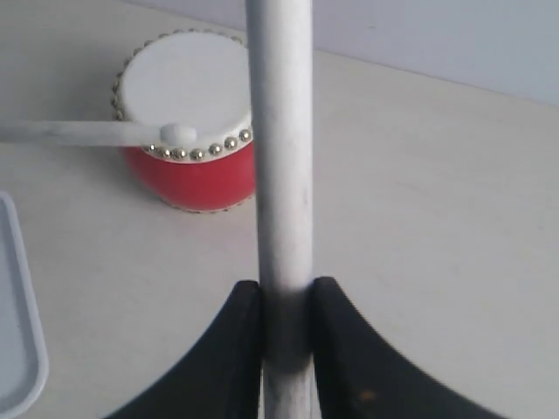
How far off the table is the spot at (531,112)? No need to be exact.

0.00 m

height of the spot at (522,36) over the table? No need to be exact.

0.07 m

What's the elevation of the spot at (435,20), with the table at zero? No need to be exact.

0.07 m

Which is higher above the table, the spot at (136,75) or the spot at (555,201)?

the spot at (136,75)

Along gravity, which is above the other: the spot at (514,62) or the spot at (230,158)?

the spot at (230,158)

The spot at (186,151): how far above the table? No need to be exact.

0.10 m

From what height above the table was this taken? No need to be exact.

0.36 m

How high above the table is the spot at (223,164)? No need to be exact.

0.09 m

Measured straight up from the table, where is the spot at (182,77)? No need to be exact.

0.11 m

